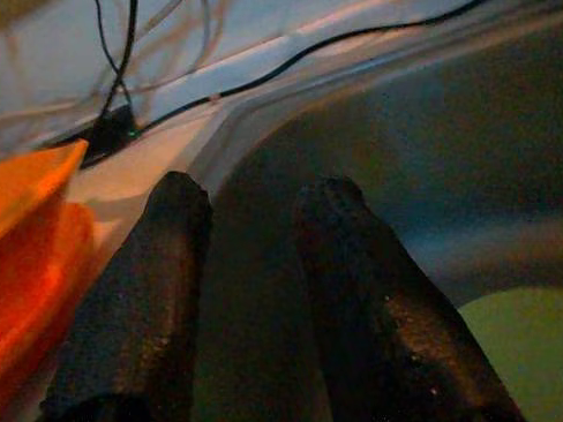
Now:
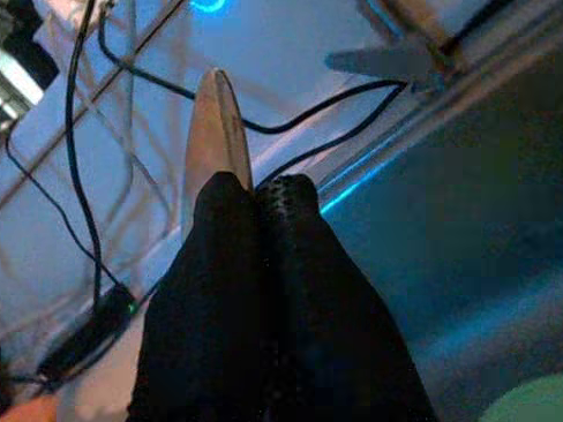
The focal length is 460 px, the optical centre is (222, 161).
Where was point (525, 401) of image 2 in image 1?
[509, 306]
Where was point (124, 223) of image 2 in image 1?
[153, 45]
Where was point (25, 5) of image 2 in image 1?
out of view
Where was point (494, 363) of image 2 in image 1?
[485, 273]
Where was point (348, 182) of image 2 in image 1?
[420, 59]
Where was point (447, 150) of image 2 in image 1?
[539, 55]
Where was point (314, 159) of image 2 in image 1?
[380, 36]
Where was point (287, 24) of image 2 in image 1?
out of view
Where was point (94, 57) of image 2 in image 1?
out of view
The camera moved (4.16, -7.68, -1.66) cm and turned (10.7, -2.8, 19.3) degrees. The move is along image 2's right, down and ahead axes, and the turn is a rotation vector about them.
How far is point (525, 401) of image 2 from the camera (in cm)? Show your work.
Match in image 1: (509, 306)
Lens distortion: small
Without the rotation = (509, 306) rotated by (-10.7, 2.8, -19.3) degrees = (610, 291)
Disparity in y = 291 − 401 = -110 px
Pixels from centre = 291 − 161 = 130 px
Depth = (focal length × move down − pixels from centre × move ahead) / disparity = (460 × (-7.68) − 130 × (-1.66)) / (-110) = (-3532.8 − (-215.8)) / (-110) = -3317 / (-110) = 30.2 cm
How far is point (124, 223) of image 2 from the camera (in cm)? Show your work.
Match in image 1: (153, 45)
Lens distortion: small
Without the rotation = (153, 45) rotated by (-10.7, 2.8, -19.3) degrees = (158, 157)
Disparity in y = 157 − 223 = -66 px
Pixels from centre = 157 − 161 = -4 px
Depth = (focal length × move down − pixels from centre × move ahead) / disparity = (460 × (-7.68) − (-4) × (-1.66)) / (-66) = (-3532.8 − 6.64) / (-66) = -3539.44 / (-66) = 53.6 cm
